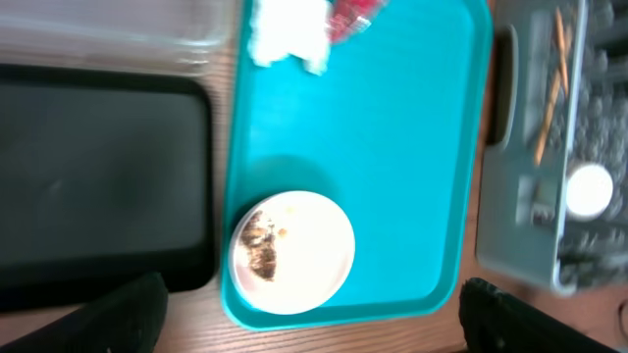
### Tell me the sideways offset of the black tray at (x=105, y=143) relative to the end effector. [cm] Number only. Count right as positive.
-18.3

### Question for the scene: gripper goes 37 centimeters ahead in its facing direction — is the black tray still beyond it? Write 1 for yes and 0 for no.
0

